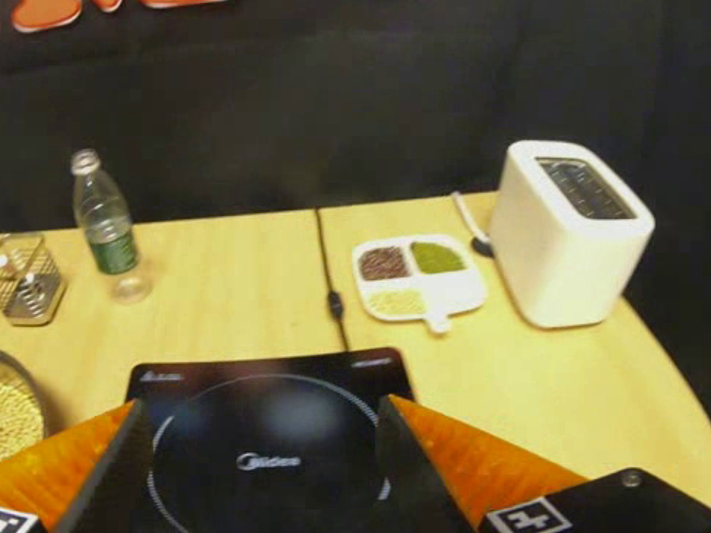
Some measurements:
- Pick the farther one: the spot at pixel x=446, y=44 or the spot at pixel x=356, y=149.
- The spot at pixel x=356, y=149.
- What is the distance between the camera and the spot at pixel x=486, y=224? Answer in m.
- 0.697m.
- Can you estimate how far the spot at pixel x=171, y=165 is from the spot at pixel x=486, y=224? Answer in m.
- 0.522m.
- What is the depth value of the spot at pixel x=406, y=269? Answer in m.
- 0.596m.
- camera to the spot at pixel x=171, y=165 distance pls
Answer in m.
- 0.715m.
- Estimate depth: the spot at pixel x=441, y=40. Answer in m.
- 0.644m.
